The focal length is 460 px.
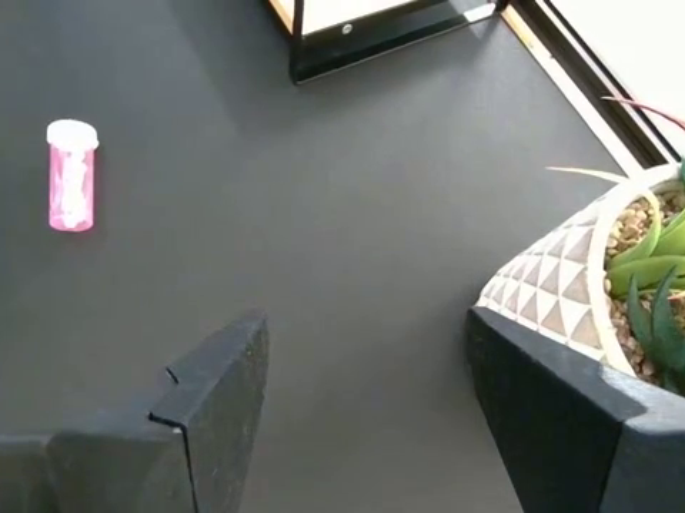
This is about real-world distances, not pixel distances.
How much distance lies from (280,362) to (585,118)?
0.969ft

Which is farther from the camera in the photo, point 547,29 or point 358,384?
point 547,29

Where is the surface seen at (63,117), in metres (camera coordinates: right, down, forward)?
(-0.183, -0.091, 0.298)

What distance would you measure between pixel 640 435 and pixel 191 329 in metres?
0.243

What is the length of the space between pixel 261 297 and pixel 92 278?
99 millimetres

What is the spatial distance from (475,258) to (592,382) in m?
0.244

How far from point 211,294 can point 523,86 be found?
28.3 cm

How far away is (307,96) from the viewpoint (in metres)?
0.332

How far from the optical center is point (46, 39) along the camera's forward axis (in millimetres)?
317

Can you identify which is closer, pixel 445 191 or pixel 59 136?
pixel 59 136

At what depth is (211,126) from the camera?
313 mm

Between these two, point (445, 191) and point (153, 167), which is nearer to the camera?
point (153, 167)

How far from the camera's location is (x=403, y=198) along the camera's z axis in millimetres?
315

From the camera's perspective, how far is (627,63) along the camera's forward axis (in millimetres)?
375

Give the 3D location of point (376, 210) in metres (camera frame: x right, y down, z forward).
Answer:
(0.022, -0.031, 0.309)

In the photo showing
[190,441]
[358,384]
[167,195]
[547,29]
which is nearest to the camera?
[190,441]

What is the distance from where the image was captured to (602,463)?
0.062 metres

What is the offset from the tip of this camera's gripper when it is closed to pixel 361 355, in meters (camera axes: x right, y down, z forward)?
(0.003, 0.040, 0.165)

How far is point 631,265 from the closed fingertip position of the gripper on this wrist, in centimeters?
11.8

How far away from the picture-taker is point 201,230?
28.7 cm

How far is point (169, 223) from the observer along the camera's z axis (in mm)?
285

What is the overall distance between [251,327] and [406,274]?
210 mm

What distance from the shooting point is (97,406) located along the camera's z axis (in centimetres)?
24.4

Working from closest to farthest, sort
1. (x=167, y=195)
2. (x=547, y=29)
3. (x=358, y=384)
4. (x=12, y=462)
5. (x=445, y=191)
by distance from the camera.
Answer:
(x=12, y=462)
(x=358, y=384)
(x=167, y=195)
(x=445, y=191)
(x=547, y=29)

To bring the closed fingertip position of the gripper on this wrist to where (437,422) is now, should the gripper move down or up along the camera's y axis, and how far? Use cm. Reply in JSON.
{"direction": "down", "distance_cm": 7.7}

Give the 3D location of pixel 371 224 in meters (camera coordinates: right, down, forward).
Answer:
(0.019, -0.021, 0.305)

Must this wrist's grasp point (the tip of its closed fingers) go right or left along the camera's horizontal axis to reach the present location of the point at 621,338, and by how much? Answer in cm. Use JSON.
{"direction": "right", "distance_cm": 9.6}
